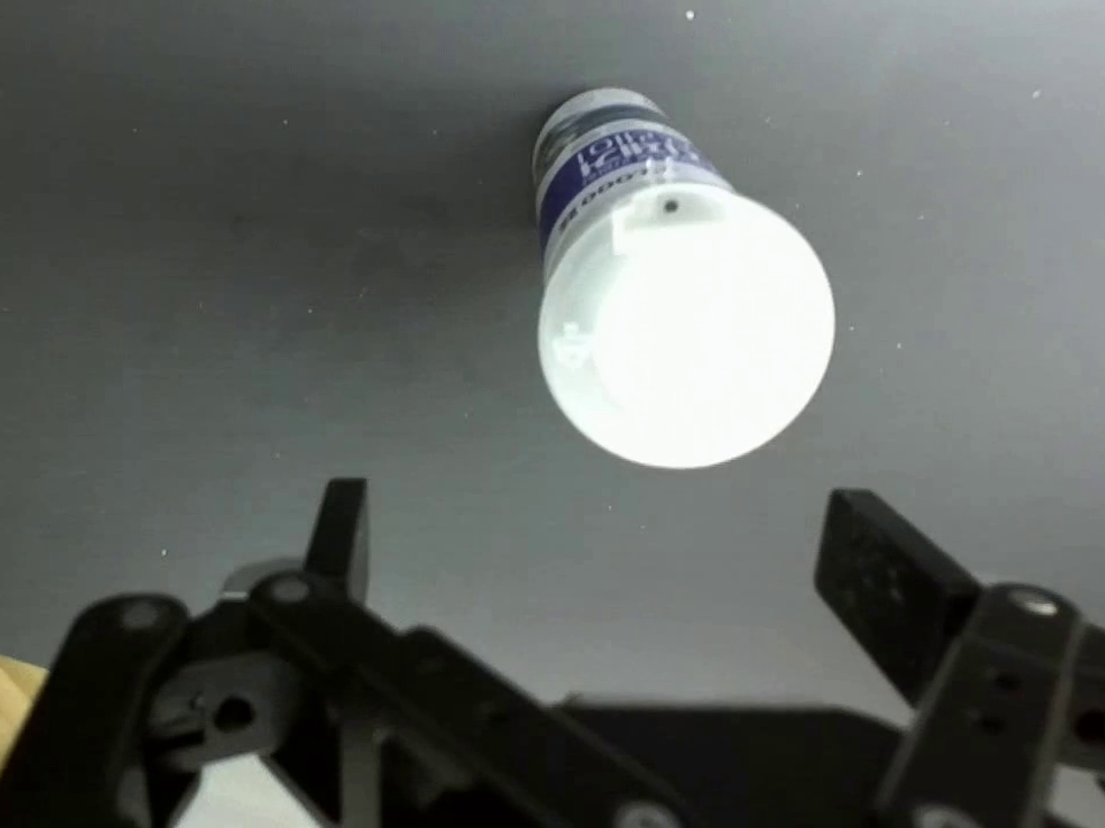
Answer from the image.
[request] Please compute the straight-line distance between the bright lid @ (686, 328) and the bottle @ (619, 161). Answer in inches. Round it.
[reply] 3 inches
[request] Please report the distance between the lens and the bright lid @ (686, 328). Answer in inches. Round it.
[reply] 7 inches
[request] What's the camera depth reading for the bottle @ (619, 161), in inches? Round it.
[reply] 9 inches
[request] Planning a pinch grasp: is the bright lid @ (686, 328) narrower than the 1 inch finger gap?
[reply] no
